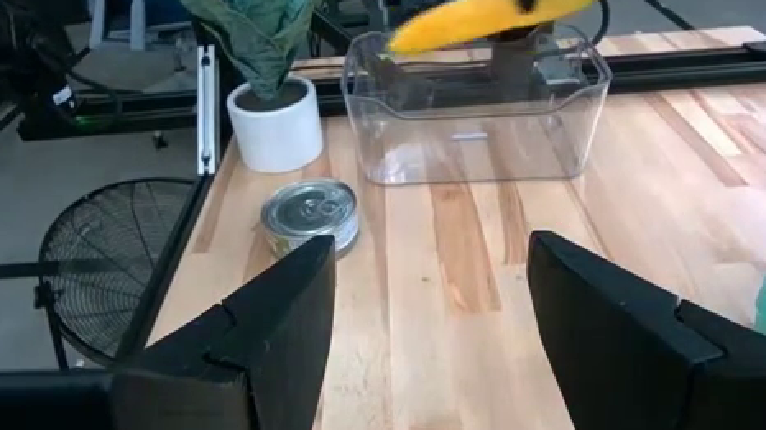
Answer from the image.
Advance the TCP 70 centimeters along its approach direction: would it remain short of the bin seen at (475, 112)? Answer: No.
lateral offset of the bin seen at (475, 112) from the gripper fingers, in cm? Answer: 6.7 centimeters to the right.
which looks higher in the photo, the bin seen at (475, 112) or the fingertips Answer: The bin seen at (475, 112).
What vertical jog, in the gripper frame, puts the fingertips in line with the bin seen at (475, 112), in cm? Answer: 6.4 centimeters down.
